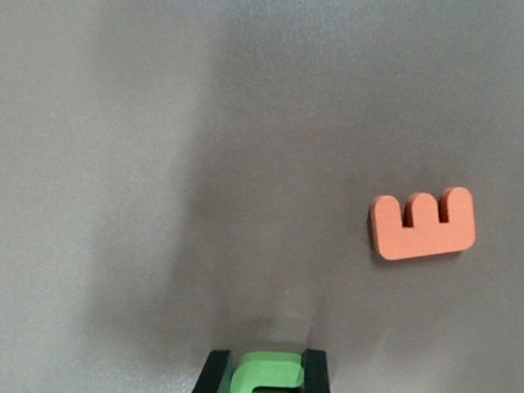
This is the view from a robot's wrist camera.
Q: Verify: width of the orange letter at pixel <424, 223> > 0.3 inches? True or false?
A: true
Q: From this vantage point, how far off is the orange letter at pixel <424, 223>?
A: approximately 6 inches
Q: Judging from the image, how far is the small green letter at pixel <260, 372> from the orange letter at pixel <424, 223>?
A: approximately 3 inches
